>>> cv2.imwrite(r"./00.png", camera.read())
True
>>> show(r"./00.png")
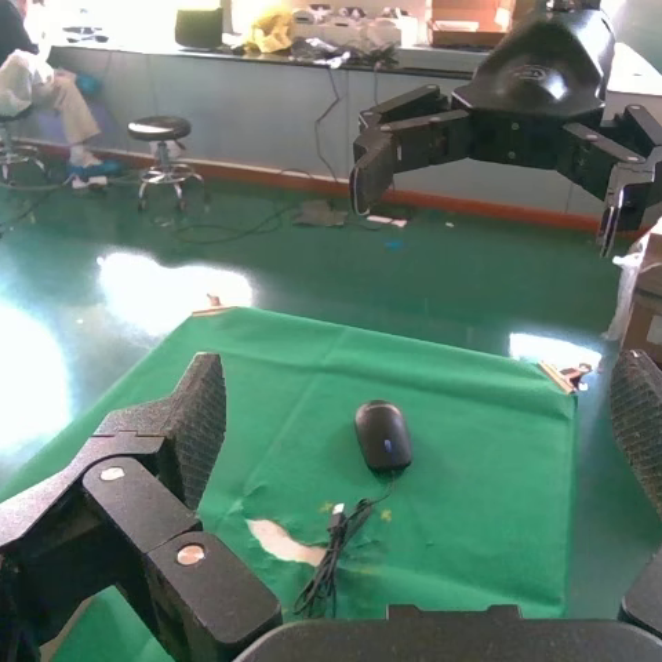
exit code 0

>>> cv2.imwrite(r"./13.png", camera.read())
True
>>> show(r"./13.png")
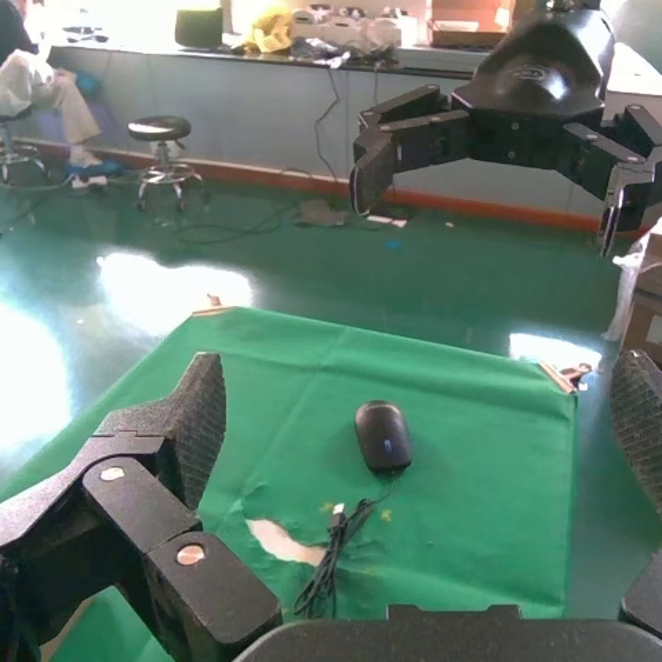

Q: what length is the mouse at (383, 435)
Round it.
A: It comes to about 9 centimeters.
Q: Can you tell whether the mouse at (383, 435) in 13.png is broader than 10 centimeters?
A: no
